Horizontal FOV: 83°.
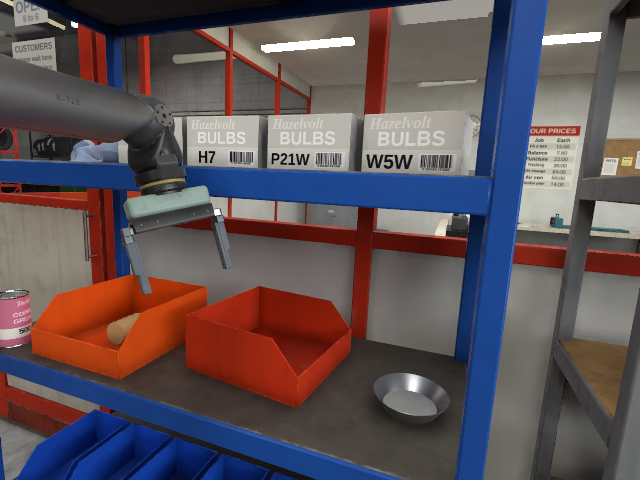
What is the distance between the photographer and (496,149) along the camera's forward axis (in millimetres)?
448

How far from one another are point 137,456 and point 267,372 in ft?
2.469

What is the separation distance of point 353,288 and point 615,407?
66.1cm

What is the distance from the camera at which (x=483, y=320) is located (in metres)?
0.478

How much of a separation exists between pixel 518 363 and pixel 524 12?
2.977 feet

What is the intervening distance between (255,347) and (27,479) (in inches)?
33.69

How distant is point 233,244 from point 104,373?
0.585 metres

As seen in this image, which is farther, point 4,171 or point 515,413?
point 515,413

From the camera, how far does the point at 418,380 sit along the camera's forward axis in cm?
79.2

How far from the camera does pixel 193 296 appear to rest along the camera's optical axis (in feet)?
3.228

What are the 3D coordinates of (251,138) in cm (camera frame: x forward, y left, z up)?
(62.7, 11.9, 17.6)

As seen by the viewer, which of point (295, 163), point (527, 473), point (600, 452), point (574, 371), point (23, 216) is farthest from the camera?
point (23, 216)

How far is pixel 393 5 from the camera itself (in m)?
0.891

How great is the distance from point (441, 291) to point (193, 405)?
2.356ft

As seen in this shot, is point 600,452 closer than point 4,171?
No

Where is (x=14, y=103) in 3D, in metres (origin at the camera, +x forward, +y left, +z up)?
(0.339, 0.287, 0.128)

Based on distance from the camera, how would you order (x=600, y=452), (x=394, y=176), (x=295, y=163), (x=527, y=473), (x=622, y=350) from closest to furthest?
(x=394, y=176) → (x=295, y=163) → (x=622, y=350) → (x=600, y=452) → (x=527, y=473)

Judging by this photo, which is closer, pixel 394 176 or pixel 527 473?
pixel 394 176

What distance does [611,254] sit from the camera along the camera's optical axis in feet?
2.916

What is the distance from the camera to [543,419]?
94.6 cm

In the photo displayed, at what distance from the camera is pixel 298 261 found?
1.202 m

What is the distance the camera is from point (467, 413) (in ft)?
1.647

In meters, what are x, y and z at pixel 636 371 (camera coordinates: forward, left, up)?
(0.537, -0.471, -0.196)
